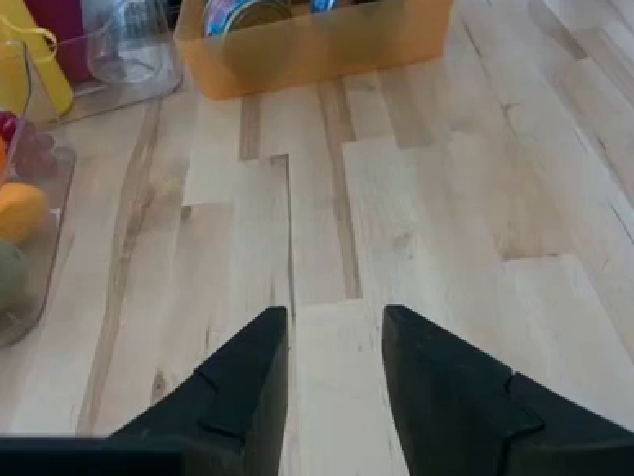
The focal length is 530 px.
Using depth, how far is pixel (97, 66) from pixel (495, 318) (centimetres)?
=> 44.0cm.
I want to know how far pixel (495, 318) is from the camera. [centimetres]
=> 30.6cm.
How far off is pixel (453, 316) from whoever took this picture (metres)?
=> 0.312m.
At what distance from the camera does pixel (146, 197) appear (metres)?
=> 0.430m.
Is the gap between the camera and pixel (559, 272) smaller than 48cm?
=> Yes.
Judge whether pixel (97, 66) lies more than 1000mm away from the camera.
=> No.
